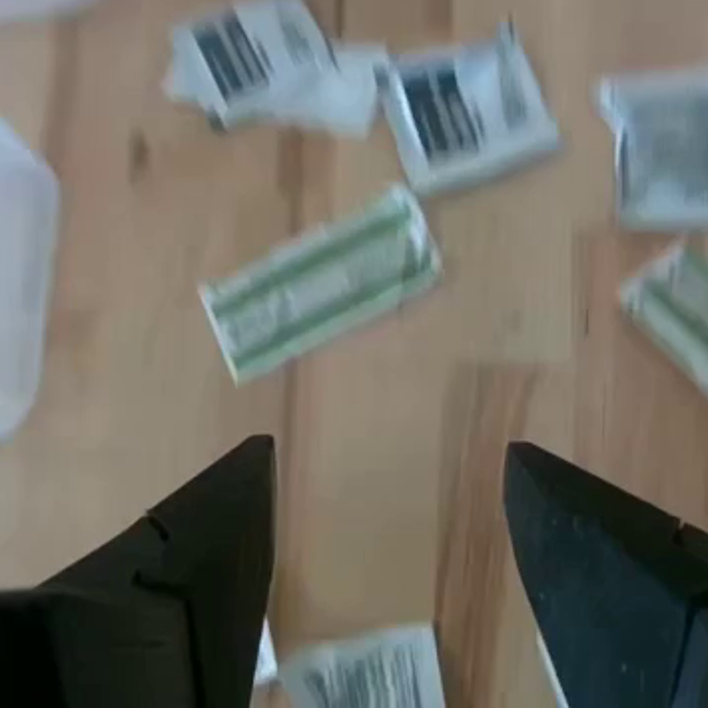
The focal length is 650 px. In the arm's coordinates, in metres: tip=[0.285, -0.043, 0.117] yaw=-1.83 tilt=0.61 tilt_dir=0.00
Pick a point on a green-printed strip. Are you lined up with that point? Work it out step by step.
Green-printed strip: at (655, 286)
Spot straight below the gripper: (429, 492)
Gap right in the picture ~ 0.078 m
Gap up in the picture ~ 0.067 m
Picture right, in the arm's axes = (cos(yaw), sin(yaw)) = (cos(-1.83), sin(-1.83)) = (-0.256, -0.967)
Picture up, in the arm's axes = (-sin(yaw), cos(yaw)) = (0.967, -0.256)
Move = gap right * picture right + gap up * picture up = 0.078 * (-0.256, -0.967) + 0.067 * (0.967, -0.256) = (0.045, -0.093) m
New position = tip + move = (0.285, -0.043) + (0.045, -0.093) = (0.330, -0.136) m
Length of the move = sqrt(0.045**2 + (-0.093)**2) = 0.103 m
Lined up (within 0.02 m)? 0.103 >= 0.02, so no
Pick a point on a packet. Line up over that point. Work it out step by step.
Packet: at (467, 116)
Spot straight below the gripper: (429, 492)
Gap right in the picture ~ 0.019 m
Gap up in the picture ~ 0.136 m
Picture right, in the arm's axes = (cos(yaw), sin(yaw)) = (cos(-1.83), sin(-1.83)) = (-0.256, -0.967)
Picture up, in the arm's axes = (-sin(yaw), cos(yaw)) = (0.967, -0.256)
Move = gap right * picture right + gap up * picture up = 0.019 * (-0.256, -0.967) + 0.136 * (0.967, -0.256) = (0.127, -0.053) m
New position = tip + move = (0.285, -0.043) + (0.127, -0.053) = (0.412, -0.096) m
Length of the move = sqrt(0.127**2 + (-0.053)**2) = 0.138 m
Lined up already (within 0.02 m)? 0.138 >= 0.02, so no
